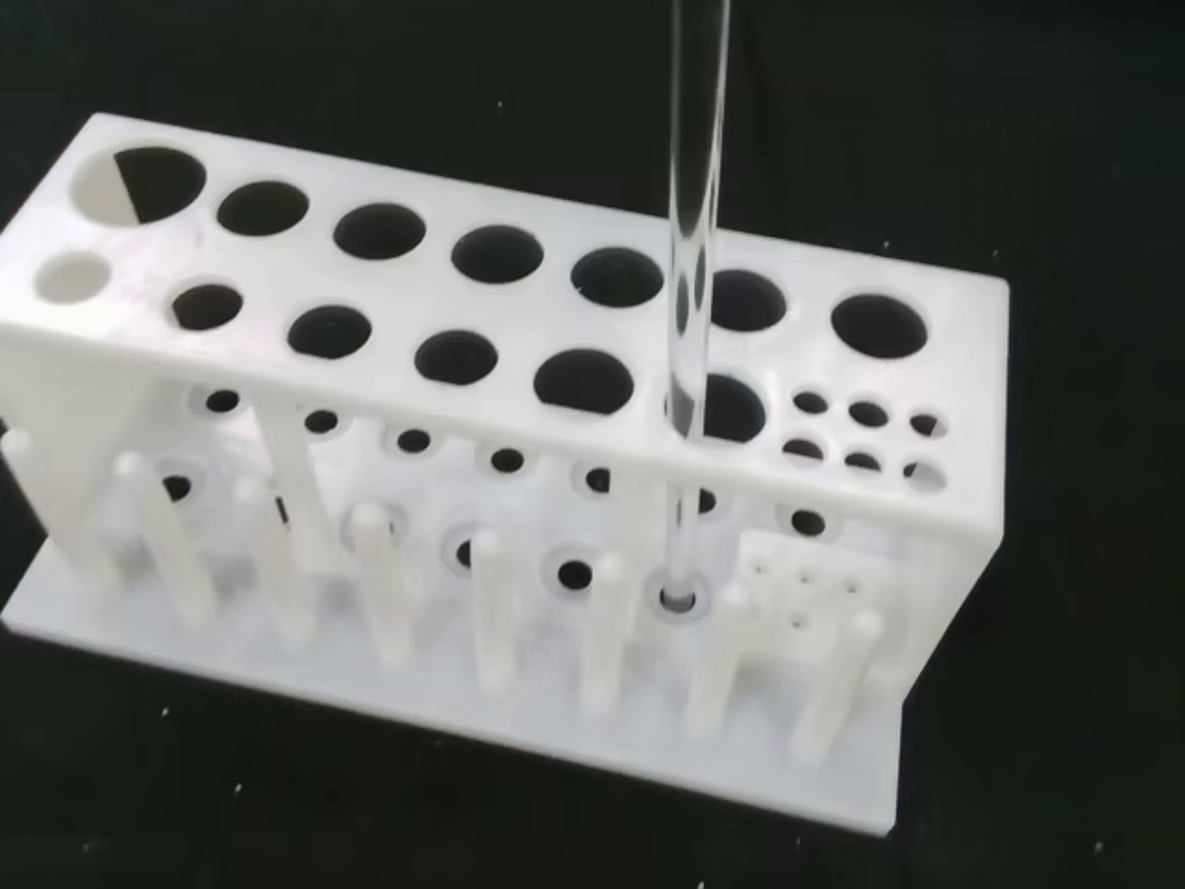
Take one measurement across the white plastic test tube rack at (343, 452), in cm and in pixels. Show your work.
Actual size ≈ 13.2 cm
Edge pixels: (437, 726), (535, 198)
Apparent size = sqrt((535 - 437)^2 + (726 - 198)^2) = 537 px
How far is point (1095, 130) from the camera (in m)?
0.434
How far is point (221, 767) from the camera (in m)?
0.277
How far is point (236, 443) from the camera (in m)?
0.329
